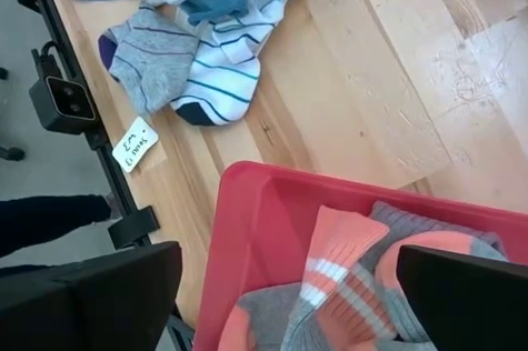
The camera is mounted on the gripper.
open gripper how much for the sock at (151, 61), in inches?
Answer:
Around 3 inches.
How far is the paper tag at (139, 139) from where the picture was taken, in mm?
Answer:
Around 357 millimeters.
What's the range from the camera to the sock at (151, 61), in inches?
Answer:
Around 13 inches.
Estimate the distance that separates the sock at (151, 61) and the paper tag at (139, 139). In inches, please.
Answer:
Around 3 inches.
